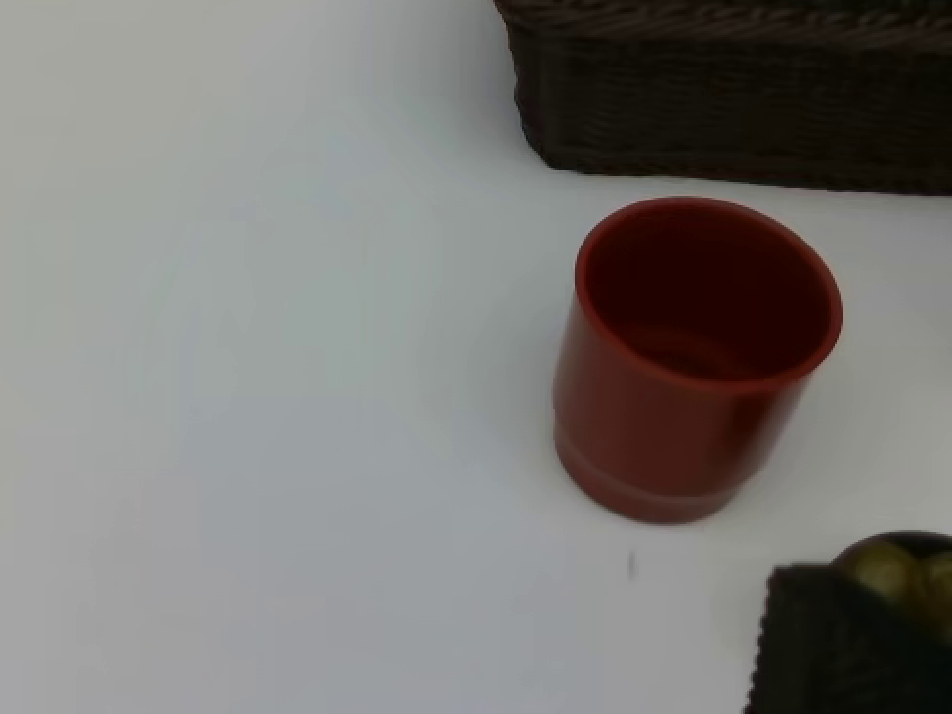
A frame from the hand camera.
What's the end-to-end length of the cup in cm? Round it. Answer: 11 cm.
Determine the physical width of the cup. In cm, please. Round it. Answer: 7 cm.
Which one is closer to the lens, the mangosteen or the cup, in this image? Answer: The mangosteen.
